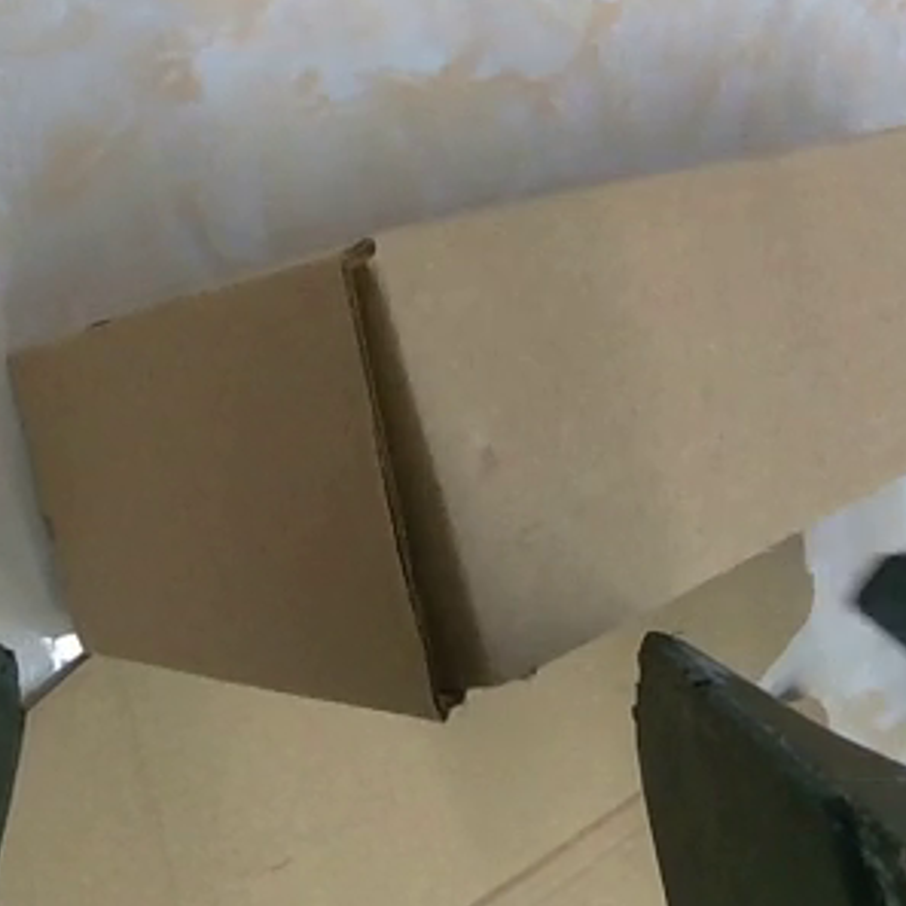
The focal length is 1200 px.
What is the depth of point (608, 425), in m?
0.137
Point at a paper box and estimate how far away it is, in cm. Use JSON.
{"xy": [382, 471], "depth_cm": 12.2}
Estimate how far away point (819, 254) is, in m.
0.163
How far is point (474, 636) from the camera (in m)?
0.124
